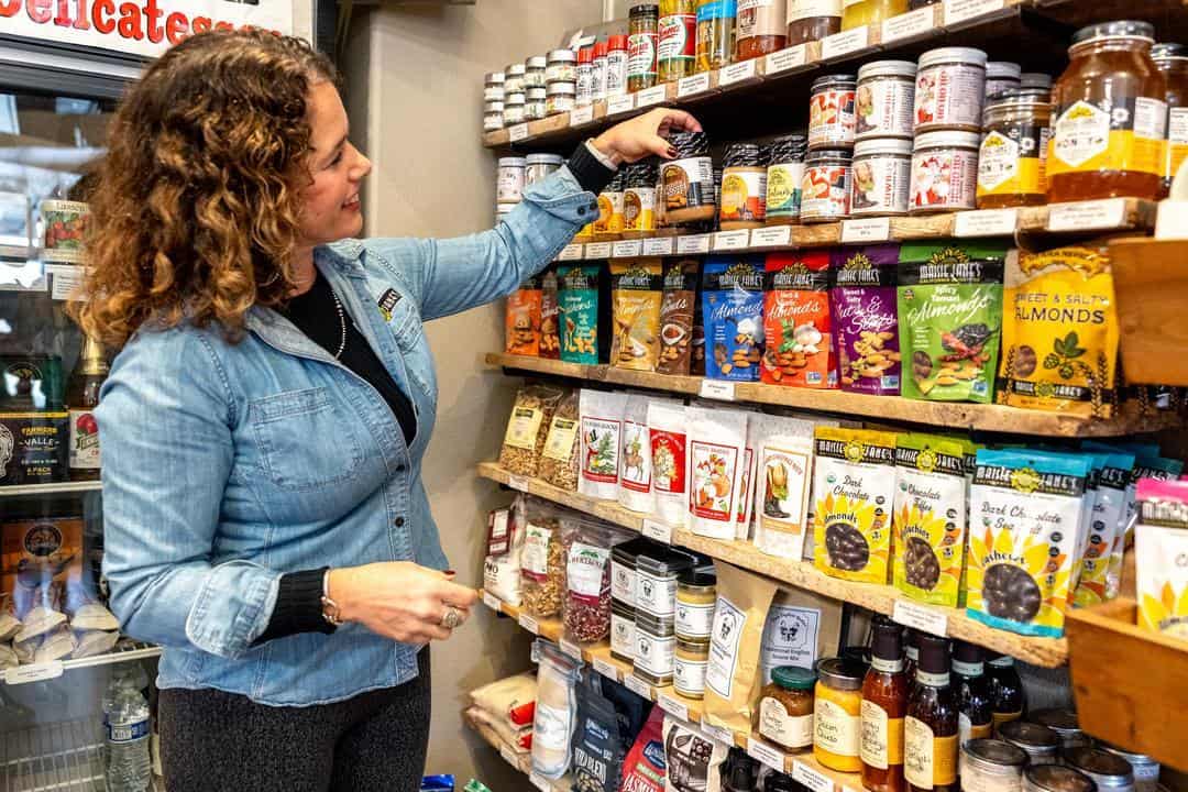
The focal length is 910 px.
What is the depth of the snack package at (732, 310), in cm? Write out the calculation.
Endpoints: (732, 255), (732, 381)
Actual size ≈ 29.0 cm
Size in the image = 381 − 255 = 126 px
Distance = focal length × actual size ÷ size in the image = 910 × 29.0 ÷ 126 = 209.4 cm
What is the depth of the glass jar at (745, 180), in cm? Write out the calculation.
Endpoints: (744, 142), (741, 228)
Actual size ≈ 19.2 cm
Size in the image = √((744 − 741)² + (228 − 142)²) = 86 px
Distance = focal length × actual size ÷ size in the image = 910 × 19.2 ÷ 86 = 203.2 cm
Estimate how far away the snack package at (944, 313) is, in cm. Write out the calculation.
Endpoints: (953, 241), (943, 401)
Actual size ≈ 29.5 cm
Size in the image = √((953 − 943)² + (401 − 241)²) = 160 px
Distance = focal length × actual size ÷ size in the image = 910 × 29.5 ÷ 160 = 167.8 cm
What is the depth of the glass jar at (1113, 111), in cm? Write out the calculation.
Endpoints: (1107, 21), (1107, 198)
Actual size ≈ 26.6 cm
Size in the image = 198 − 21 = 177 px
Distance = focal length × actual size ÷ size in the image = 910 × 26.6 ÷ 177 = 136.8 cm
